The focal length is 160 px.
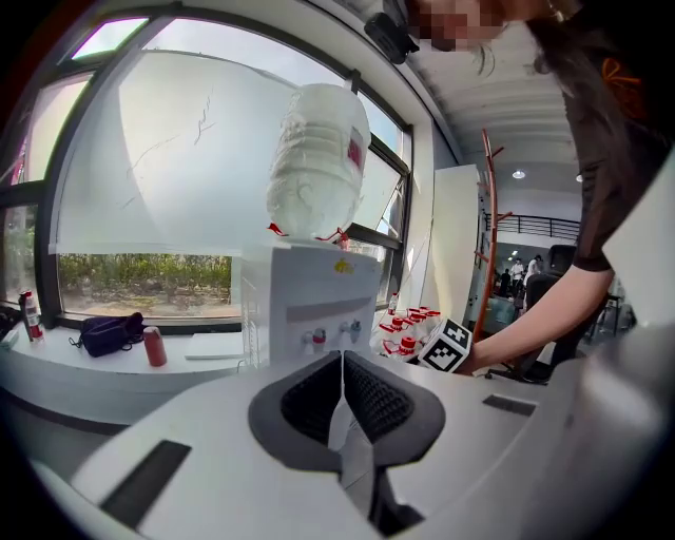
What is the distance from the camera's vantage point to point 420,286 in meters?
1.430

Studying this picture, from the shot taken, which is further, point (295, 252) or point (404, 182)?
point (404, 182)

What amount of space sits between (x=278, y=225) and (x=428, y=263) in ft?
4.620

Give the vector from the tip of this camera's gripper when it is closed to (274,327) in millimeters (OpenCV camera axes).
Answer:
(-115, 38, 134)

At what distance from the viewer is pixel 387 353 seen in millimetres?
626

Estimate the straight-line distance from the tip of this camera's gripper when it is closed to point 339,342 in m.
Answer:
0.289

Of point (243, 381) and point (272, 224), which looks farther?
point (272, 224)

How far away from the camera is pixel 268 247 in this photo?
24.1cm

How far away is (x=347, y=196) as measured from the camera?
364 millimetres

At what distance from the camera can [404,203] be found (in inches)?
59.63

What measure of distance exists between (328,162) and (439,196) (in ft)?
4.757

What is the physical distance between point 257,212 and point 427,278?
4.774ft

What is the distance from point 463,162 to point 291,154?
3020 millimetres

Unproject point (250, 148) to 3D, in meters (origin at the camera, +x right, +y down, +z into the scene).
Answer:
(-0.485, -0.675, 0.673)

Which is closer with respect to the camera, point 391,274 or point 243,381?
point 243,381

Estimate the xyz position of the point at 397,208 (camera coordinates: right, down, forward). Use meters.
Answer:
(0.603, -0.670, 1.560)

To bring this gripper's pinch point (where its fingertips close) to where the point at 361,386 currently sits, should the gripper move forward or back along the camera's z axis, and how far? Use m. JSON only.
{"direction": "back", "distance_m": 0.027}

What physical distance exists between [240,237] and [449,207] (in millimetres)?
1634

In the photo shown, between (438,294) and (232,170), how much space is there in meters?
1.746

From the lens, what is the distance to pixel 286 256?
9.44 inches

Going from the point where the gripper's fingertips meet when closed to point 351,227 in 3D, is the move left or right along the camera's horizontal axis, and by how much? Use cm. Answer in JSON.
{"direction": "right", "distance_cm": 8.1}

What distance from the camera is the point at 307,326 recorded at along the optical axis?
288 millimetres

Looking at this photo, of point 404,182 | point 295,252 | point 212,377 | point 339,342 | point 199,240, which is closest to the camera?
point 295,252

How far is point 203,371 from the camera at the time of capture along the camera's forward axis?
408mm

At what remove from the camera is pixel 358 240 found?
1.284 meters

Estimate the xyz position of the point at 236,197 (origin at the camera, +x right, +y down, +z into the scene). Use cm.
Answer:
(-53.1, -38.4, 69.8)

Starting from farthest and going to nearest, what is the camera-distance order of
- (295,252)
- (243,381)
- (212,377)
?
(212,377), (295,252), (243,381)
